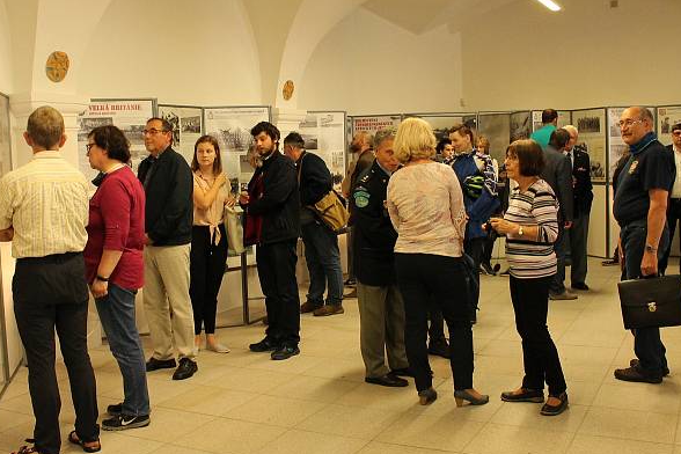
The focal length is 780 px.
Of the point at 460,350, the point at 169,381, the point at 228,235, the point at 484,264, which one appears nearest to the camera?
the point at 460,350

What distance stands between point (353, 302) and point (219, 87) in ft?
8.73

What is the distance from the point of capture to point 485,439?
389cm

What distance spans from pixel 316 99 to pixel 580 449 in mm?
7301

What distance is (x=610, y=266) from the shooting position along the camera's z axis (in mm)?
9390

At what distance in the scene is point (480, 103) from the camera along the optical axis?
12185 millimetres

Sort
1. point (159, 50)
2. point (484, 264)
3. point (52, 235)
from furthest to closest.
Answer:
1. point (484, 264)
2. point (159, 50)
3. point (52, 235)

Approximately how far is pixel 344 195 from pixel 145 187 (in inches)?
112

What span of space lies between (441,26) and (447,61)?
0.56 m

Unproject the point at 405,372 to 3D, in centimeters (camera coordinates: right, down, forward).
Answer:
(41, 91, 493)

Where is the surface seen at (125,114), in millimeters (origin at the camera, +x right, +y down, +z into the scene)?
(-1717, -903, 6124)

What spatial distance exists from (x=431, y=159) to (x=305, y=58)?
4.87m

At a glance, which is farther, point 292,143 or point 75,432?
point 292,143

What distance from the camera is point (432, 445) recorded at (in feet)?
12.6

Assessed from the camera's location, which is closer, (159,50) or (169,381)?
(169,381)

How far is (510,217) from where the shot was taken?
4134 mm

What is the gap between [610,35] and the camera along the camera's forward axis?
1121 centimetres

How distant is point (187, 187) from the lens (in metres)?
4.91

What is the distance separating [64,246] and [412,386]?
2.28 metres

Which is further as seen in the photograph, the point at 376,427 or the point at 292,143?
the point at 292,143

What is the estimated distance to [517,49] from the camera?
39.1ft

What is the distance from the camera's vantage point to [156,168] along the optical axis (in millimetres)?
4861

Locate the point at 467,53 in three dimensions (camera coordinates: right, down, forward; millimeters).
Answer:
(1986, -2717, 12232)
